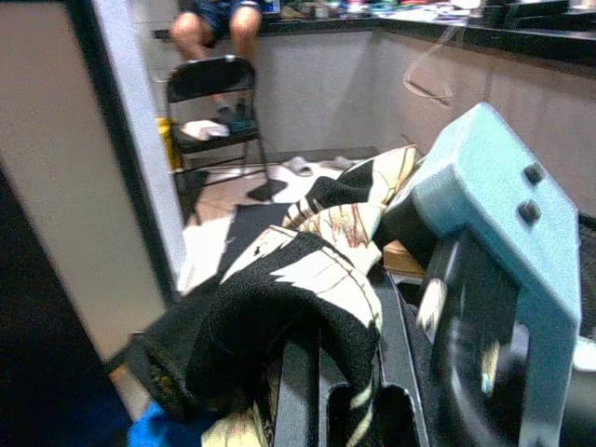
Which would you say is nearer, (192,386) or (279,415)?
(279,415)

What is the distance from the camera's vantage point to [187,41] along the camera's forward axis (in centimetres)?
158.5

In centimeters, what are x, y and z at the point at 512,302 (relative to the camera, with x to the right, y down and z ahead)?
(4.3, 1.6, 7.7)

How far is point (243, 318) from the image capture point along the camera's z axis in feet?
0.25

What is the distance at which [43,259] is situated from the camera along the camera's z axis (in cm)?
30.8

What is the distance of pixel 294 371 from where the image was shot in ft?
0.22

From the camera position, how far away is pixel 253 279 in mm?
74

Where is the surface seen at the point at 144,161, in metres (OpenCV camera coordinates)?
(-0.412, -0.167, 1.003)

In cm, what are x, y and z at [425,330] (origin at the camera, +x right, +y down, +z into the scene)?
(2.3, 2.0, 7.1)

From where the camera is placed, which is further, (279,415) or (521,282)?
(521,282)

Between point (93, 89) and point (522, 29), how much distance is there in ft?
3.38

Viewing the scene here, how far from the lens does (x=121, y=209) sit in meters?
0.96

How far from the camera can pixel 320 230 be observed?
9.2cm

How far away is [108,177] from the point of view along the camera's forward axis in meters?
0.91

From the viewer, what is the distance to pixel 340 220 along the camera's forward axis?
93 mm

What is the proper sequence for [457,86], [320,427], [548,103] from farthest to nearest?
[457,86], [548,103], [320,427]

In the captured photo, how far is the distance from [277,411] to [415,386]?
0.077 feet

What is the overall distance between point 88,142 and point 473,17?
1068mm

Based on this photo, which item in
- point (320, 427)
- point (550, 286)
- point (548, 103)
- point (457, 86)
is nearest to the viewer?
point (320, 427)

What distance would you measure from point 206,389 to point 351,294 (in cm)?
4.8

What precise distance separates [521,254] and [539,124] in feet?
3.09

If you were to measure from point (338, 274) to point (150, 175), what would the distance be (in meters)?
1.06

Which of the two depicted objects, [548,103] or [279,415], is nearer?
[279,415]
